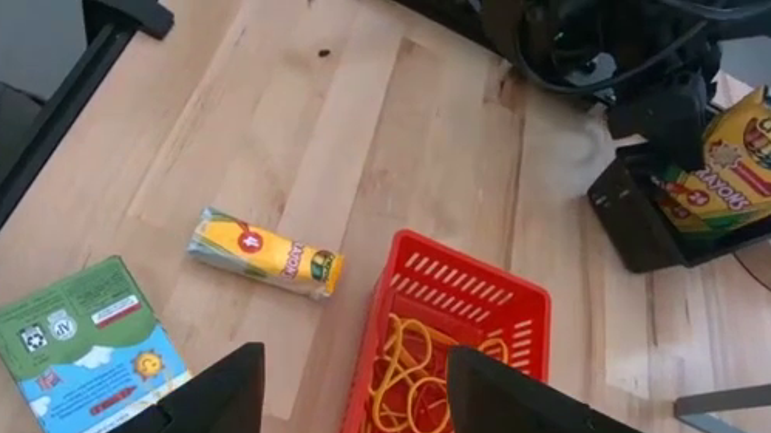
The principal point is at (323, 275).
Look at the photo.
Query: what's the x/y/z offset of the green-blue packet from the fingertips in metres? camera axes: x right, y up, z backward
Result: [-0.128, -0.019, -0.143]
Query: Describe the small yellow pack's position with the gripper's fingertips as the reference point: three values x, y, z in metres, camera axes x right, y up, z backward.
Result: [-0.042, 0.035, -0.198]
